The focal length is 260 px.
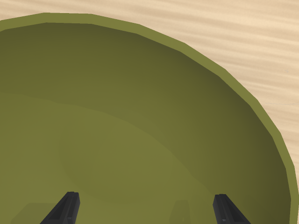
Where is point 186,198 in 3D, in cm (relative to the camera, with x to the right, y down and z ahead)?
(2.3, 5.4, 16.2)

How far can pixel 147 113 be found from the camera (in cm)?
14.4

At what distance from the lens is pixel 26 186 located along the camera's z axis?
0.166 m

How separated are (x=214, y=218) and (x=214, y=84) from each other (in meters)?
0.090

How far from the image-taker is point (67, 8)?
0.428 feet

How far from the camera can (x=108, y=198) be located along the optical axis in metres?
0.175

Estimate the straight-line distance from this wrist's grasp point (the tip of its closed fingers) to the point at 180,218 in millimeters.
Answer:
53

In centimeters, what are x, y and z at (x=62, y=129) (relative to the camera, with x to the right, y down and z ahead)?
(-5.2, 1.0, 15.6)

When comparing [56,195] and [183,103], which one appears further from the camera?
[56,195]

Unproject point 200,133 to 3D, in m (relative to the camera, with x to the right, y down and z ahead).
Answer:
(0.027, 0.012, 0.139)

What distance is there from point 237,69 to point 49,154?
12.3cm

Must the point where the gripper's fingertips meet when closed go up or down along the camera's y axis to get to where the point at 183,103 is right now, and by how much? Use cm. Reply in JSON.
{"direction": "up", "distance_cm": 4.5}

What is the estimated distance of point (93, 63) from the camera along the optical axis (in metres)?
0.124

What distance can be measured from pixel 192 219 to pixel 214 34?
11.0 centimetres

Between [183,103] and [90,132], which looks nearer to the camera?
[183,103]

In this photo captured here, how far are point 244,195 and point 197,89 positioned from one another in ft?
0.202

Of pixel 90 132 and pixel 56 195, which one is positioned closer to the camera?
pixel 90 132

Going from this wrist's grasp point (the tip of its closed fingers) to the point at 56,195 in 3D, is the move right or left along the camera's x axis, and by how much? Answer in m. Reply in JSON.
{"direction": "left", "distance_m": 0.061}

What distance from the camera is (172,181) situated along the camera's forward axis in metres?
0.162

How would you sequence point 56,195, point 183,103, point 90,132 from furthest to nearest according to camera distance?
point 56,195 → point 90,132 → point 183,103

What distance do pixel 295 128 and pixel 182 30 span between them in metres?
0.082

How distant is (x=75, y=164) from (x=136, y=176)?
0.040 m

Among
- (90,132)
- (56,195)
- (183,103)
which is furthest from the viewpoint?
(56,195)

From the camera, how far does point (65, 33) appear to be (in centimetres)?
9.9

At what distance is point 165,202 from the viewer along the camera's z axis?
16.9 centimetres

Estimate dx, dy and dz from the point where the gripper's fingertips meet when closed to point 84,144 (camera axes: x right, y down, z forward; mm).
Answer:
(-39, -21, 35)

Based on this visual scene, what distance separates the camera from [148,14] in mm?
127
